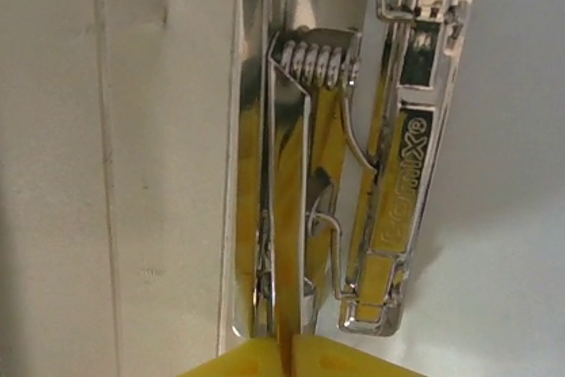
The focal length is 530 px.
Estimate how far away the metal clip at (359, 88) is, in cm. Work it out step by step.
True span ~ 3.0 cm
Edges: (240, 84), (450, 92)
Span in the image = sqrt((450 - 240)**2 + (92 - 84)**2) = 210 px
Depth = focal length * true span / span in the image = 530 * 3.0 / 210 = 7.6 cm
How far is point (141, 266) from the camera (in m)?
0.09
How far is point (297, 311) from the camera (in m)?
0.09
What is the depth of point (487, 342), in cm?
9.8
